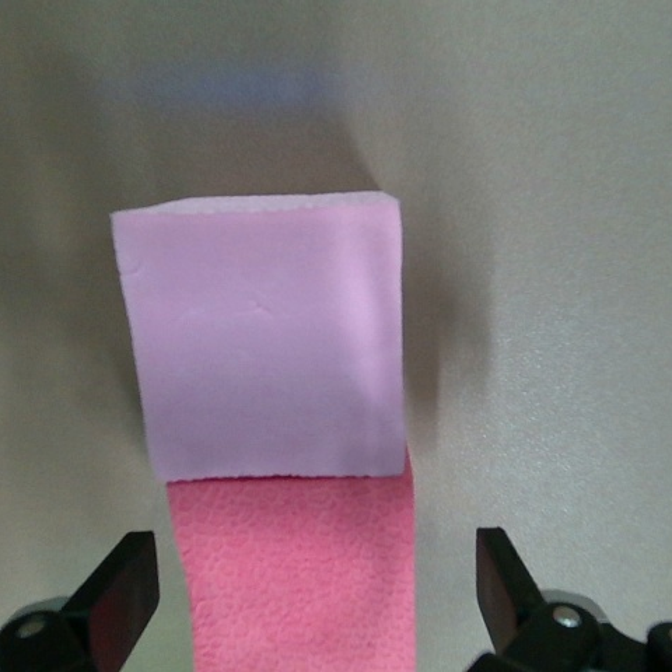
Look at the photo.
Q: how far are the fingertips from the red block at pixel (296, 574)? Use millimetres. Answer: About 30 millimetres.
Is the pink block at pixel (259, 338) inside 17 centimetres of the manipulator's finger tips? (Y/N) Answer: Y
